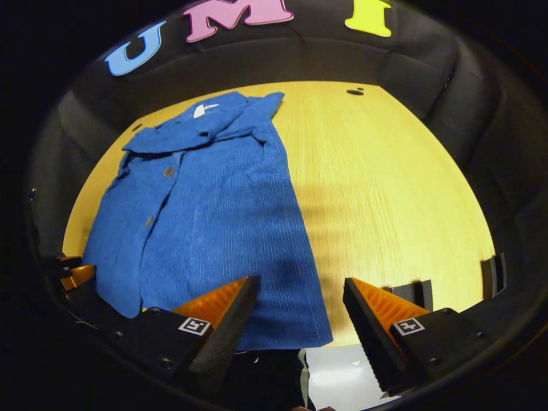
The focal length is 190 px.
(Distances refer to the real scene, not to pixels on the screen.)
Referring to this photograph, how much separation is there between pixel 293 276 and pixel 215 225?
4.38 inches

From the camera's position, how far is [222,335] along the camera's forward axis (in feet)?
0.219

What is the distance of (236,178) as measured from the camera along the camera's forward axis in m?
0.250

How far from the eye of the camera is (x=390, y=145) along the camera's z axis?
25.9 centimetres

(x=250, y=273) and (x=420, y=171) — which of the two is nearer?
(x=250, y=273)

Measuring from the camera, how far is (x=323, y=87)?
1.514 feet

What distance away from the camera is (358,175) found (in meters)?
0.230

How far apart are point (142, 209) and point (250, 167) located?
19.4 centimetres

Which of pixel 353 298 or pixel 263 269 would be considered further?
pixel 263 269

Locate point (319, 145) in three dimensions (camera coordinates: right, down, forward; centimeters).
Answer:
(7.3, -11.3, 27.8)

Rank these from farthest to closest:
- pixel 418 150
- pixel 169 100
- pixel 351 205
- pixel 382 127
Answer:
pixel 169 100
pixel 382 127
pixel 418 150
pixel 351 205

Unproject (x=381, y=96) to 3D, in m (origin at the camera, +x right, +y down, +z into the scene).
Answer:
(0.329, -0.411, 0.407)

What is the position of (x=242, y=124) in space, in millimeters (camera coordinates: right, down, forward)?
(-68, -186, 334)

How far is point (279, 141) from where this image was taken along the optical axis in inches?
11.02

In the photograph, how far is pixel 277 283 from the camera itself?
0.523ft

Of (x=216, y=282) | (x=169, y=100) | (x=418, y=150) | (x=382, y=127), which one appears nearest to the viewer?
(x=216, y=282)

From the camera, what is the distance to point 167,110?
0.572 metres

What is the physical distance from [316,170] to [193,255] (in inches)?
8.02

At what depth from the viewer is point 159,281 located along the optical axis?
6.65 inches

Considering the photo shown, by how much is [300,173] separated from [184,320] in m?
0.231

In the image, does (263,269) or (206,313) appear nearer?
(206,313)

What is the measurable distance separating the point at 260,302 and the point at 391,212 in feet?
0.627

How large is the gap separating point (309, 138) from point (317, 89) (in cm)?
32.9
